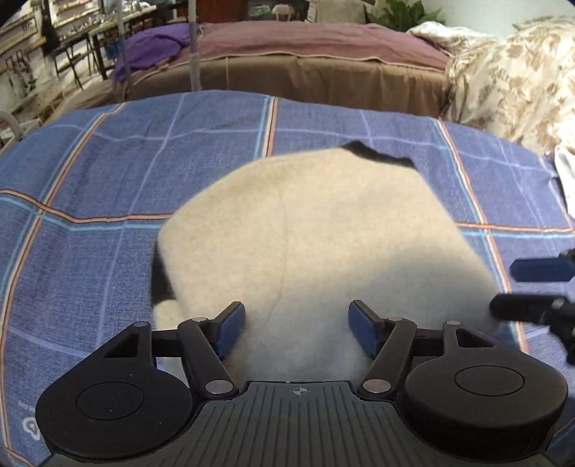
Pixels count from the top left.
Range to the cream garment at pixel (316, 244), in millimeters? 181 mm.
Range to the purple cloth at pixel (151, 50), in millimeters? 573 mm.
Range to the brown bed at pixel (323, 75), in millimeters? 703 mm.
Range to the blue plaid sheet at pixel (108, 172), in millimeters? 298 mm.
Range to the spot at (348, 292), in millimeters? 161 mm.
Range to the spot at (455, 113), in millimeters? 796 mm.
